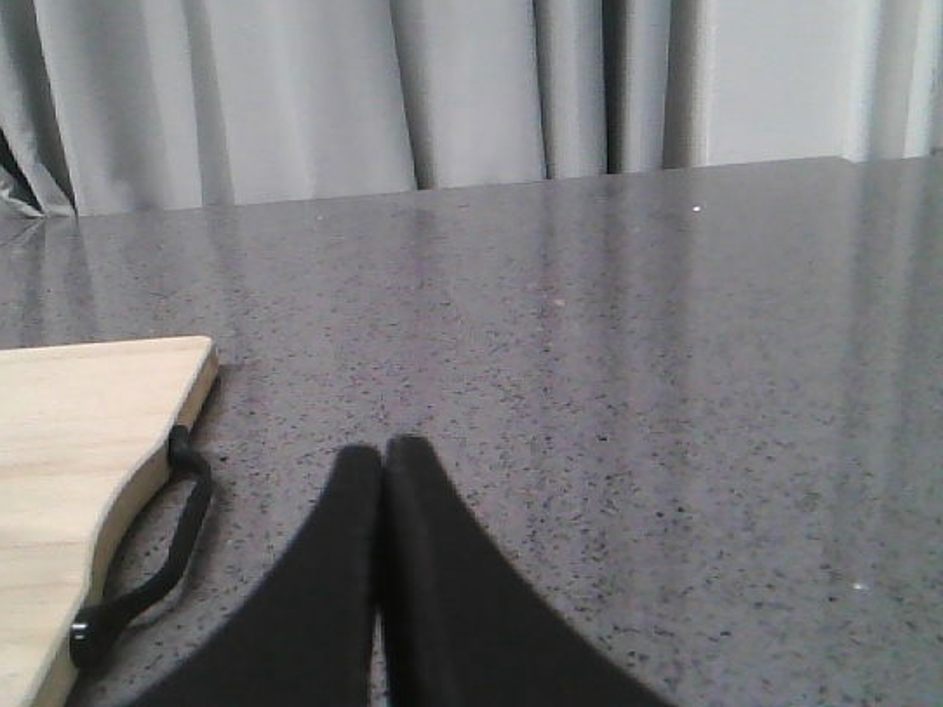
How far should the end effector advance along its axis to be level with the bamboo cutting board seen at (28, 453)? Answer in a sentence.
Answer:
Along the gripper's pointing direction, the bamboo cutting board seen at (28, 453) lies ahead of the fingertips by 17.7 cm.
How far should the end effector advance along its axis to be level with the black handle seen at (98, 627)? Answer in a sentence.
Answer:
Along the gripper's pointing direction, the black handle seen at (98, 627) lies ahead of the fingertips by 8.9 cm.
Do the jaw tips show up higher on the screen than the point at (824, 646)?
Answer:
Yes.
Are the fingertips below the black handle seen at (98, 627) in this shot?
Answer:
No.
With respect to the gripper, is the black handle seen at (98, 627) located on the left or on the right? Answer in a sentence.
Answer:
Compared with the jaws, the black handle seen at (98, 627) is off to the left.
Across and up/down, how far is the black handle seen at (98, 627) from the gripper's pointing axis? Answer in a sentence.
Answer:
To line the gripper up with the black handle seen at (98, 627) in its own frame, it should move 8.0 cm left and 10.3 cm down.
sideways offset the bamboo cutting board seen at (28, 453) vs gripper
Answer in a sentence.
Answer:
Measured sideways from the fingers, the position of the bamboo cutting board seen at (28, 453) is 13.3 cm left.
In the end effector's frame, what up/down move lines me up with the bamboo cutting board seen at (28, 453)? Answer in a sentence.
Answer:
The up/down offset of the bamboo cutting board seen at (28, 453) from the tool axis, in gripper coordinates, is 10.4 cm down.
